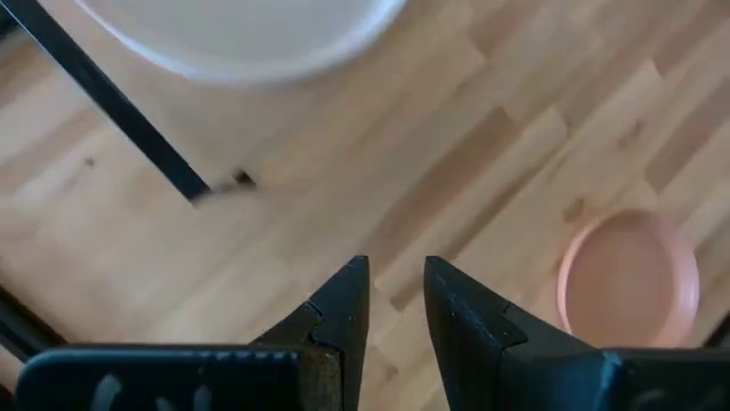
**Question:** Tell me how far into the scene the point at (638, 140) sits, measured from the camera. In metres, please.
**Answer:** 0.438 m

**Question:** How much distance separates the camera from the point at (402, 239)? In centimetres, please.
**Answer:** 37.3 cm

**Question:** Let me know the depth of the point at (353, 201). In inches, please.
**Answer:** 14.2 in

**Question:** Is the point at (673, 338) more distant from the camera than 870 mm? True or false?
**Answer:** False

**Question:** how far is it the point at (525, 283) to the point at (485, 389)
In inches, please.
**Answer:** 14.7 in

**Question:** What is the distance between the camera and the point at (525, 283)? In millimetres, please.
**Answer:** 405 mm

